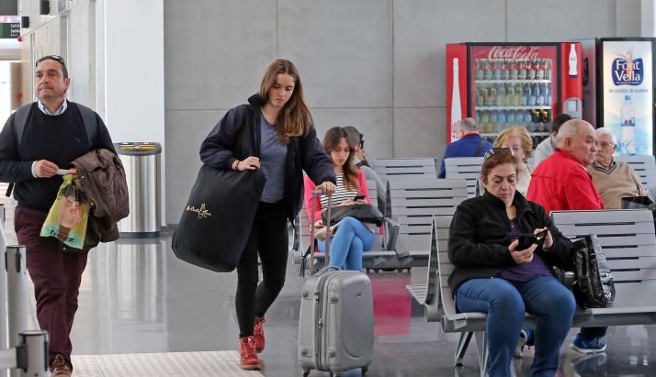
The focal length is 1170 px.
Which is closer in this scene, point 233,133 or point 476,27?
point 233,133

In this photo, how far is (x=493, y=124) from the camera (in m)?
14.0

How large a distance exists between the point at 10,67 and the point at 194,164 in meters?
34.9

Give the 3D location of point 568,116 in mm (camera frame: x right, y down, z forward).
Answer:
(2197, -656, 10722)

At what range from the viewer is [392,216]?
894 cm

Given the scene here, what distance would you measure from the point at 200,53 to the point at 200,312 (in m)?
5.87

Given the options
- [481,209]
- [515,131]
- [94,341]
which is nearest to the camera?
[481,209]

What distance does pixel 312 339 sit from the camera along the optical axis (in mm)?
5927

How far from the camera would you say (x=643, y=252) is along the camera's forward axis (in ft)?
21.2

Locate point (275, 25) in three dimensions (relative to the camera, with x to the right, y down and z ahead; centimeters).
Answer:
(-62, -191, 1355)

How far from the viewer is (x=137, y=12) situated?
1305 centimetres

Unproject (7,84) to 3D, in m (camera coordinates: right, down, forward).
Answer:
(-12.96, -4.20, 46.73)

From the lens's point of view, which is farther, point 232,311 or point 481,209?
point 232,311

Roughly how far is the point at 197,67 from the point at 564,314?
843 cm

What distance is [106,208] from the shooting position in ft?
18.7

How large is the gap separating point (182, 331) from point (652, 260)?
289 cm

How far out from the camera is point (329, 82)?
13.7m

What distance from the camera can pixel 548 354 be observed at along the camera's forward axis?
5534mm

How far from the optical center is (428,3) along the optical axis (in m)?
13.9

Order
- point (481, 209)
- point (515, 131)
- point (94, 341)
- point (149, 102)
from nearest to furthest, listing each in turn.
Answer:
point (481, 209) < point (94, 341) < point (515, 131) < point (149, 102)

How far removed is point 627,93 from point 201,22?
5189 mm

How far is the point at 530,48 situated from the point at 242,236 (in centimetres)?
845

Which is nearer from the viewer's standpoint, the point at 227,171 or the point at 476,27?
the point at 227,171
